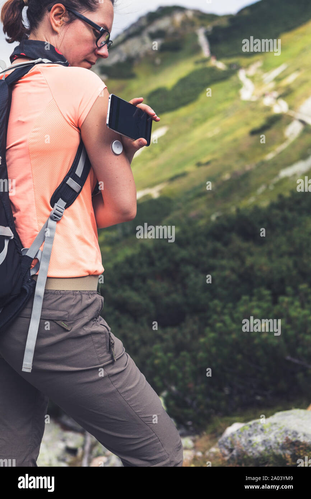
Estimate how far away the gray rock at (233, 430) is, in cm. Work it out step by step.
Edges: (222, 437), (244, 422)
Actual size ≈ 25.5 cm
Size in the image = √((244 - 222)² + (437 - 422)²) = 27 px
Focal length ≈ 470 px
Distance from the camera = focal length × actual size / size in the image = 470 × 25.5 / 27 = 443.9 cm
